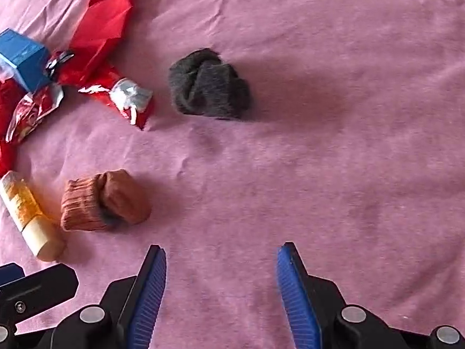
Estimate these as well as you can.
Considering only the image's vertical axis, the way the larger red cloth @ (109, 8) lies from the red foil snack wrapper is up.
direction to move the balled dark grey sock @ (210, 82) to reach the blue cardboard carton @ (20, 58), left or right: left
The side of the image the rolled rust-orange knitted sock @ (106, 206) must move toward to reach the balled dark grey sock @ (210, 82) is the right.
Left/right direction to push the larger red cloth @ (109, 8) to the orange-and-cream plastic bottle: left.
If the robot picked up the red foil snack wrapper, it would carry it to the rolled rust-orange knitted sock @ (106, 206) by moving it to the right in the frame.
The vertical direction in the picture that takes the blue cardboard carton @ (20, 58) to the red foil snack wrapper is down.
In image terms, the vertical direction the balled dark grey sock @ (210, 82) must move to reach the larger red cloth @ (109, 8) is up.
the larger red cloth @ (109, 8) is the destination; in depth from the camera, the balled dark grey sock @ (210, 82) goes farther
